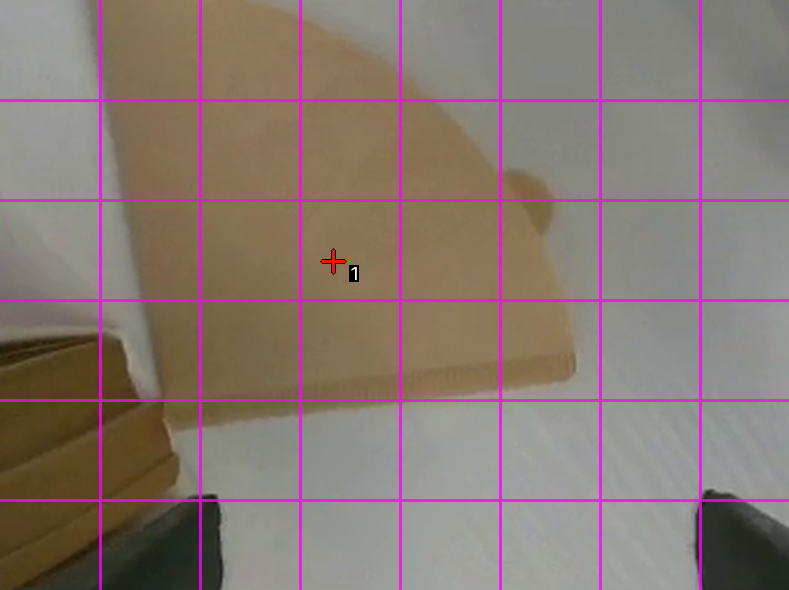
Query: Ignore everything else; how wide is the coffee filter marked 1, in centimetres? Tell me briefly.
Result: The estimated width of the coffee filter marked 1 is 9.6 centimetres.
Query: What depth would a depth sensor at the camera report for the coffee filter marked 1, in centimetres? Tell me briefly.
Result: The coffee filter marked 1 appears at a camera distance of 24.5 centimetres.
